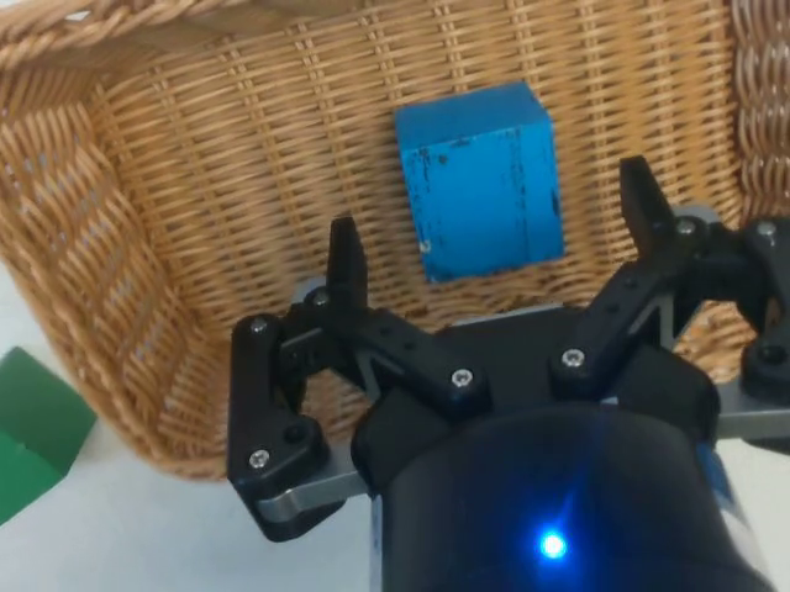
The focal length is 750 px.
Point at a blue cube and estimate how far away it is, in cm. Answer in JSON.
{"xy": [482, 183], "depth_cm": 24.9}
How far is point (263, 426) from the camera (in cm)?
15.2
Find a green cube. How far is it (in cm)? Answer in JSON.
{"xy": [31, 426], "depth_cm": 33.2}
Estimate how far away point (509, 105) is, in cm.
26.0
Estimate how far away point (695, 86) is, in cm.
29.0
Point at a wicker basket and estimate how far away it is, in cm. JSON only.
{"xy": [173, 197], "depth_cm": 30.5}
